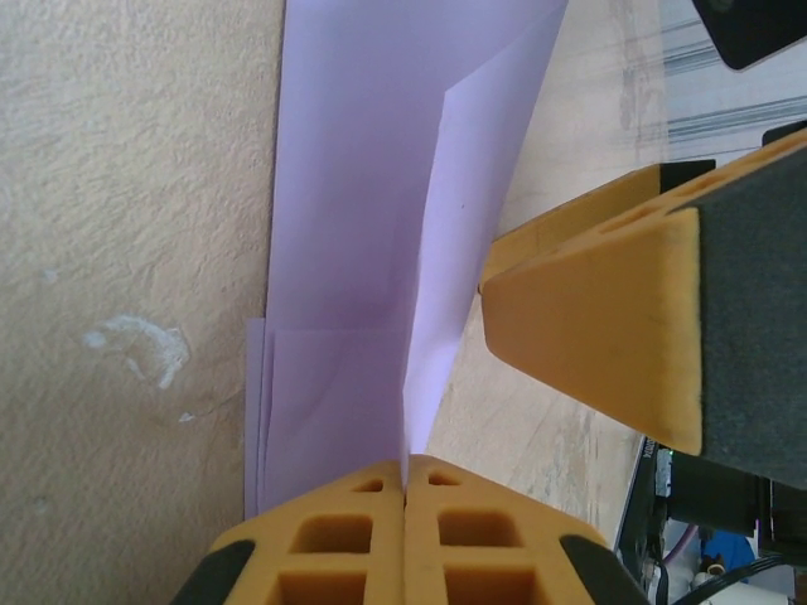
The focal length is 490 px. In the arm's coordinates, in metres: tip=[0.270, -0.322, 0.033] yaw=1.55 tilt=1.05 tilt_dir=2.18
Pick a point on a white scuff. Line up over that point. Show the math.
White scuff: pixel (155, 352)
Going straight down, the gripper lands at: (339, 465)
Error right in the image ~ -0.041 m
Error up in the image ~ 0.024 m
Image right, in the arm's axes = (cos(yaw), sin(yaw)) = (cos(1.55), sin(1.55)) = (0.021, 1.000)
Image up, in the arm's axes = (-sin(yaw), cos(yaw)) = (-1.000, 0.021)
Move = error right * image right + error up * image up = -0.041 * (0.021, 1.000) + 0.024 * (-1.000, 0.021) = (-0.025, -0.040) m
New position = tip + move = (0.270, -0.322) + (-0.025, -0.040) = (0.245, -0.362) m
Distance to move = sqrt((-0.025)**2 + (-0.040)**2) = 0.047 m
Lined up to begin with (within 0.02 m)? 0.047 >= 0.02, so no
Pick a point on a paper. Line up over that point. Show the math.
Paper: pixel (407, 97)
Going straight down, the gripper lands at: (339, 465)
Error right in the image ~ 0.020 m
Error up in the image ~ 0.088 m
Image right, in the arm's axes = (cos(yaw), sin(yaw)) = (cos(1.55), sin(1.55)) = (0.021, 1.000)
Image up, in the arm's axes = (-sin(yaw), cos(yaw)) = (-1.000, 0.021)
Move = error right * image right + error up * image up = 0.020 * (0.021, 1.000) + 0.088 * (-1.000, 0.021) = (-0.088, 0.022) m
New position = tip + move = (0.270, -0.322) + (-0.088, 0.022) = (0.182, -0.300) m
Distance to move = sqrt((-0.088)**2 + 0.022**2) = 0.091 m
Lined up to begin with (within 0.02 m)? 0.091 >= 0.02, so no
